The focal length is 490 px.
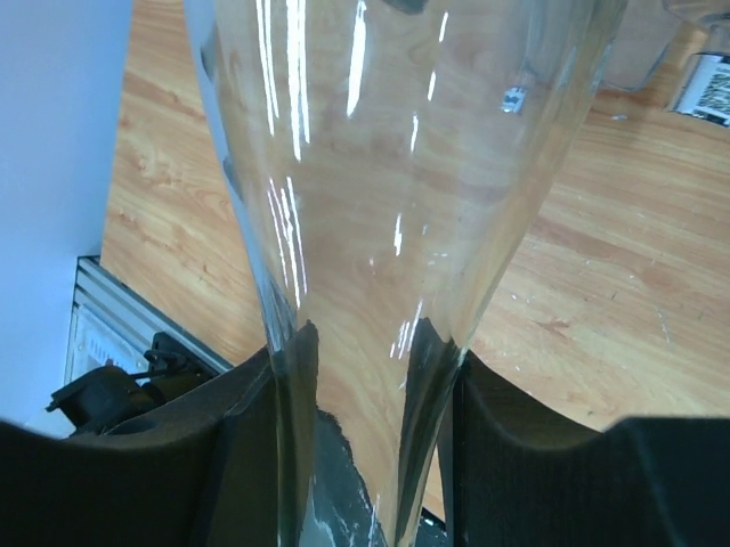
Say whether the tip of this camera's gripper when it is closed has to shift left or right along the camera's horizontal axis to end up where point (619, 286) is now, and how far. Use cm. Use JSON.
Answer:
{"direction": "right", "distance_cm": 17.1}

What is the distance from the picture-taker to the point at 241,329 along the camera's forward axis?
550 mm

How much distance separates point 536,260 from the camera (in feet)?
1.160

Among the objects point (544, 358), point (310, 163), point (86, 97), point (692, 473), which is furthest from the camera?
point (86, 97)

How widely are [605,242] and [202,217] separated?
42.6 cm

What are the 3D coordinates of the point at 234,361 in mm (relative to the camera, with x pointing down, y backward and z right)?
(100, -563, -147)

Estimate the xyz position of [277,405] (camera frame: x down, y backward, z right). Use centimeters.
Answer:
(2.6, -9.8, -1.7)

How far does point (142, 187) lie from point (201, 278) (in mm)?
155

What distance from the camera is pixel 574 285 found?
340 mm

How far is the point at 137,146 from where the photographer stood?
62.5cm

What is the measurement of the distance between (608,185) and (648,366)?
12.4 centimetres

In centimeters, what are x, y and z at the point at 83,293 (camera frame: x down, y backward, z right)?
(2.9, -73.7, -41.2)

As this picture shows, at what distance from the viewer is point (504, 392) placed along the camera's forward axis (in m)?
0.090

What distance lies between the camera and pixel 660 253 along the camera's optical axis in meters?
0.307

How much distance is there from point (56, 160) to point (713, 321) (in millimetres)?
743

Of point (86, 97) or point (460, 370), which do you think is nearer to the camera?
point (460, 370)

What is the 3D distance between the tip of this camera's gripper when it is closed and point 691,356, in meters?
0.261

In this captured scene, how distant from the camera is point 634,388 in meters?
0.324

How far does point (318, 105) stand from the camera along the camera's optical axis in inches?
3.84

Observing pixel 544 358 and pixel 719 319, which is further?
pixel 544 358

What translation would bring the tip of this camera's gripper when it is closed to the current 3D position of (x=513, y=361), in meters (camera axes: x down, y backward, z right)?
(0.049, -0.222, 0.113)

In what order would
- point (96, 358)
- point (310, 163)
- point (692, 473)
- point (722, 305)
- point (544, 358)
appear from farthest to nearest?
point (96, 358)
point (544, 358)
point (722, 305)
point (310, 163)
point (692, 473)

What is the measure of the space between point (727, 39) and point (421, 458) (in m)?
0.172

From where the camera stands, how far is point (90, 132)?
0.673m

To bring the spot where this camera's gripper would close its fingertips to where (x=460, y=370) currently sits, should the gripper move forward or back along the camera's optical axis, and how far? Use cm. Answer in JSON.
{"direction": "back", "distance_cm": 4.6}

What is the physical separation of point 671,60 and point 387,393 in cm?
31.6

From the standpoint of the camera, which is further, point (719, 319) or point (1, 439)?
point (719, 319)
